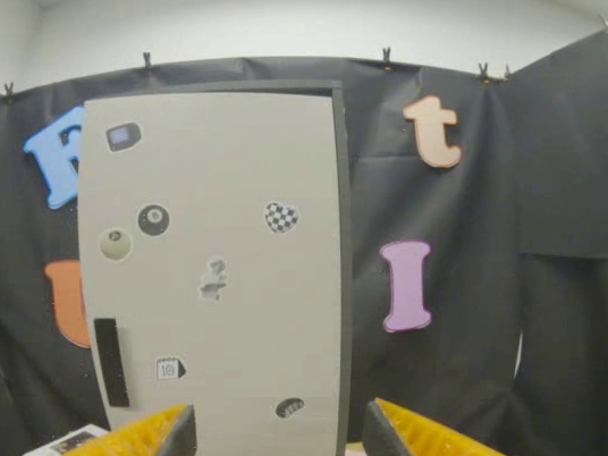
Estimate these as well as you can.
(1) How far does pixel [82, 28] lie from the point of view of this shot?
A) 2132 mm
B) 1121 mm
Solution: B
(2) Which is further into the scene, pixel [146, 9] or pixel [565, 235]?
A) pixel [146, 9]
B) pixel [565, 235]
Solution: A
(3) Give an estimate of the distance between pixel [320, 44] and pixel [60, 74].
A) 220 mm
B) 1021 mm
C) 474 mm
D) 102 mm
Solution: B
